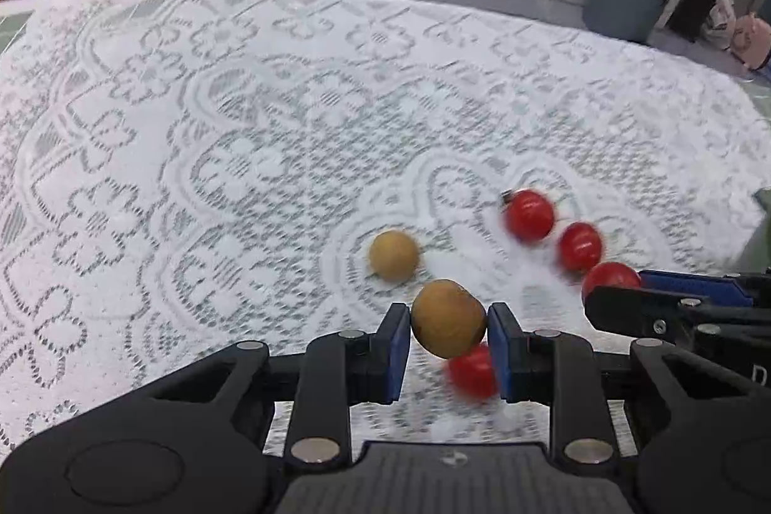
Vertical direction in the photo, the grey bin located at column 623, row 5 to the small brown fruit located at column 446, row 315: down.
Compared with the grey bin located at column 623, row 5, the small brown fruit located at column 446, row 315 sits to the left in the photo.
the depth move for the small brown fruit located at column 446, row 315 to reach the grey bin located at column 623, row 5, relative to the camera, is farther
